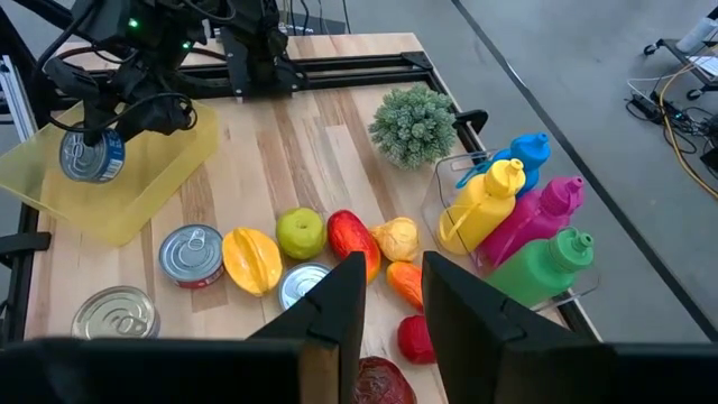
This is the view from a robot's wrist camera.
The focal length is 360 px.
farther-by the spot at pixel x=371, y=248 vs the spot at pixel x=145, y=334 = 0.101 m
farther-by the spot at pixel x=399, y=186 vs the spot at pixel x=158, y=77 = 0.187 m
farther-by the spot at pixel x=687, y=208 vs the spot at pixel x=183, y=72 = 1.347 m
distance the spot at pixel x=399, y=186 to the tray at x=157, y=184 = 0.390 m
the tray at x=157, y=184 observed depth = 0.524 m
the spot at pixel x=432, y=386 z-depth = 0.489 m
